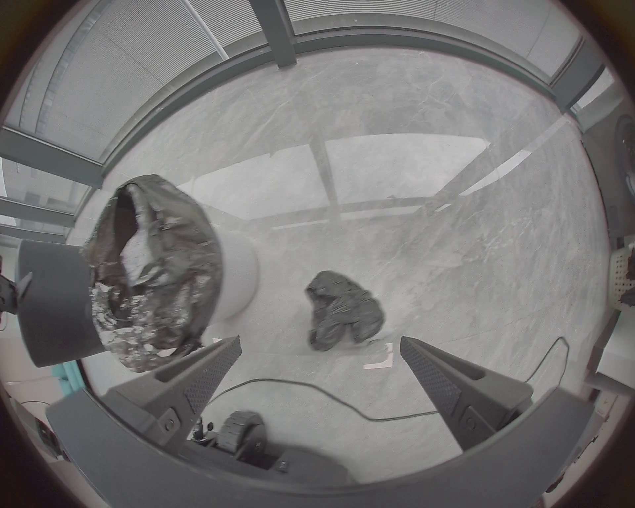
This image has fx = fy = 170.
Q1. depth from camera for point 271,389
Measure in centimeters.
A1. 32.6 cm

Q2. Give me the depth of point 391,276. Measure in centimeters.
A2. 30.4 cm

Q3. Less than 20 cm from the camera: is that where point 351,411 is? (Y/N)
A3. N

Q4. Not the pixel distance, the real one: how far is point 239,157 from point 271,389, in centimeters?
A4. 56.6 cm

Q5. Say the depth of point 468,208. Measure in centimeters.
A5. 27.8 cm

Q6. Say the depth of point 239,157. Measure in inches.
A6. 14.6 in

